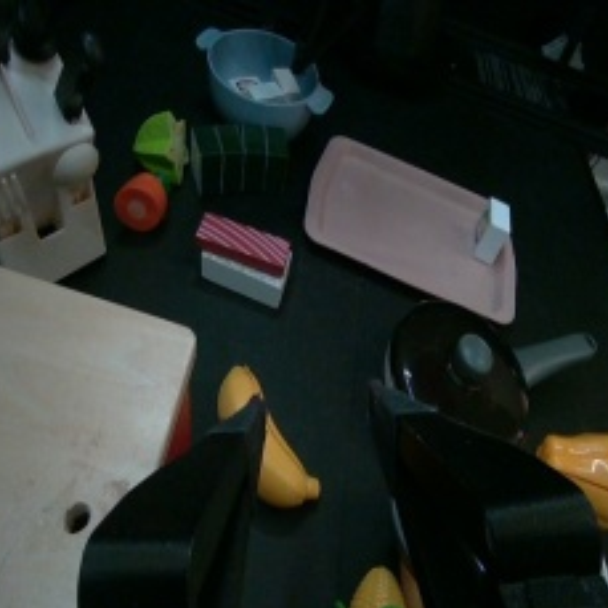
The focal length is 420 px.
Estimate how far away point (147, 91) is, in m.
0.464
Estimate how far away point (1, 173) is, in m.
0.249
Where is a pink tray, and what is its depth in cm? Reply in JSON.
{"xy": [394, 216], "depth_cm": 44.8}
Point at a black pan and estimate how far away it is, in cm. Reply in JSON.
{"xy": [465, 375], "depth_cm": 28.6}
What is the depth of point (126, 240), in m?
0.359
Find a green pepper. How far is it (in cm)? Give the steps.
Position in the image: (160, 142)
Edges: (134, 151), (187, 151)
Size in the image = 187 - 134 = 53 px
Physical size ≈ 4.9 cm
Depth = focal length · physical size / size in the image = 420 · 4.9 / 53 = 38.8 cm
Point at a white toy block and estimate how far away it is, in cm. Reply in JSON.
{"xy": [30, 163], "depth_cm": 25.7}
